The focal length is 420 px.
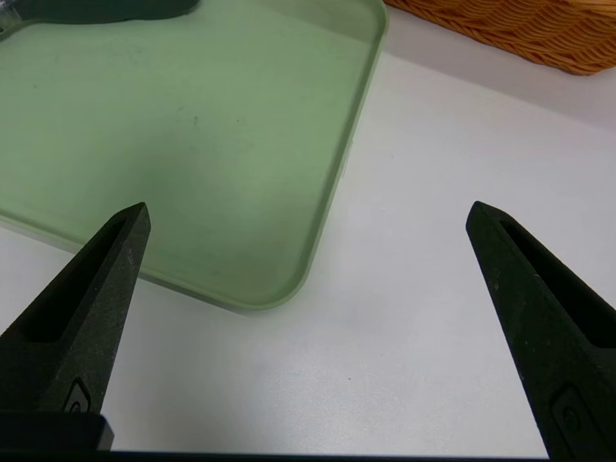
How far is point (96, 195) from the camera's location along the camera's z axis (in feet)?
0.867

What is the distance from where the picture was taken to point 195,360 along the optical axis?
25.0 cm

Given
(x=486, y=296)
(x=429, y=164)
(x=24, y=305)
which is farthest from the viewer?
(x=429, y=164)

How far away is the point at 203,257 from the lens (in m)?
0.266

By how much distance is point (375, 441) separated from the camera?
0.256 meters

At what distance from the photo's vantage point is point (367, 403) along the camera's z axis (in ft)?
0.856

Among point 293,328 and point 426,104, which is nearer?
point 293,328

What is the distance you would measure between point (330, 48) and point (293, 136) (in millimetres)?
83

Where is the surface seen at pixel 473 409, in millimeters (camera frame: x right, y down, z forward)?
(104, 113, 271)

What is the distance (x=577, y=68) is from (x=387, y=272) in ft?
0.757

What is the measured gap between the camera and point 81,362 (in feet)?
0.229

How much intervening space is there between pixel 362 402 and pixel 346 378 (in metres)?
0.017

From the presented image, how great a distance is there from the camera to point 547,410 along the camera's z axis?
83 millimetres

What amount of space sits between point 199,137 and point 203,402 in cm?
17.5

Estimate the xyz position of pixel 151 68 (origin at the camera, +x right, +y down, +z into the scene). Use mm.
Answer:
(-115, -119, 296)

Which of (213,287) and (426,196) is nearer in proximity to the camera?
(213,287)

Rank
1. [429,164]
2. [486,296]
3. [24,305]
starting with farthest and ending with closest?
[429,164], [486,296], [24,305]

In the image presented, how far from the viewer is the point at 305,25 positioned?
1.076 feet

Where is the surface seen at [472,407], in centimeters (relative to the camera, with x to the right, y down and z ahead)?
(10.3, 11.2, 27.1)

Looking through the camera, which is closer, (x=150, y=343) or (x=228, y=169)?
(x=150, y=343)

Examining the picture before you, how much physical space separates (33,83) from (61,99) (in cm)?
2.4

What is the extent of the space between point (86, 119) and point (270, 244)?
0.156m

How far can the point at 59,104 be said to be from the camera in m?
0.277
